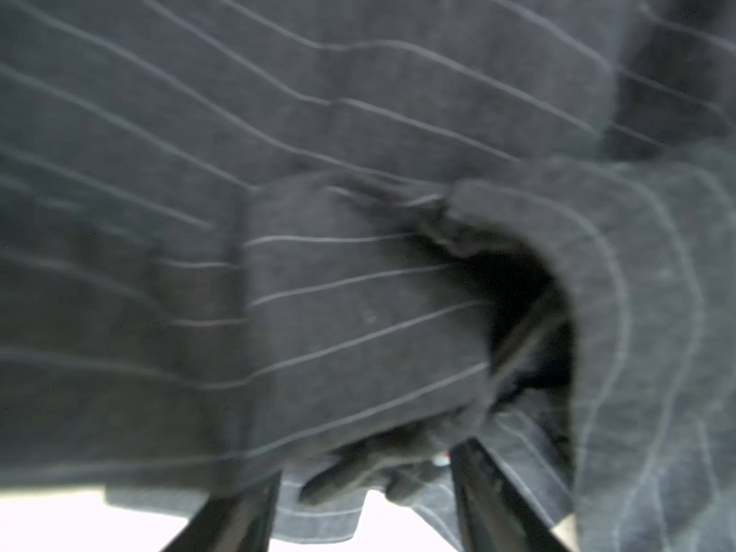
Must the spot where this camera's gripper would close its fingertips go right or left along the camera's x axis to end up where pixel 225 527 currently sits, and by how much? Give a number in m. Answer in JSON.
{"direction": "left", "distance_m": 0.026}

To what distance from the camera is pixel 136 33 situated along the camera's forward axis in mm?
69

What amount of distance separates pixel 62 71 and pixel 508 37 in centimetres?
10.2

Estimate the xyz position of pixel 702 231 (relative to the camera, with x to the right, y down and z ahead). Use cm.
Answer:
(6.4, -0.8, 5.9)

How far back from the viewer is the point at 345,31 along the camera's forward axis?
7.4cm

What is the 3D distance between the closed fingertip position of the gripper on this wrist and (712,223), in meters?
0.096

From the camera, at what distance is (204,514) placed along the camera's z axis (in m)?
0.063

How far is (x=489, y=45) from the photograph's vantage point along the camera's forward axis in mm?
74

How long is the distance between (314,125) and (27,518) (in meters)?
0.182

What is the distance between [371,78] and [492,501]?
0.311 ft

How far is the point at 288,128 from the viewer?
79 millimetres

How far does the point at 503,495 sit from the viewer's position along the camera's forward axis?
0.068m

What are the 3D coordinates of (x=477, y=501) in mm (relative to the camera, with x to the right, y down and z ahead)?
(26, 50, 74)

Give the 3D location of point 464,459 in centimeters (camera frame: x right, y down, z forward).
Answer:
(2.5, 4.5, 8.2)

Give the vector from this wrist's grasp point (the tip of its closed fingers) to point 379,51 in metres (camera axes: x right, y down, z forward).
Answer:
(0.004, -0.100, -0.020)

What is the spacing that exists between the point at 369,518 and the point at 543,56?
0.158 metres

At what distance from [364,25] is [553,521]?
15.0cm

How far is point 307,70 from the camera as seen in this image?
0.076 m

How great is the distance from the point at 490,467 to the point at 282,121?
0.313 ft

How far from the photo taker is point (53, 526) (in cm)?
12.5

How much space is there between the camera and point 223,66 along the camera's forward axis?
73mm
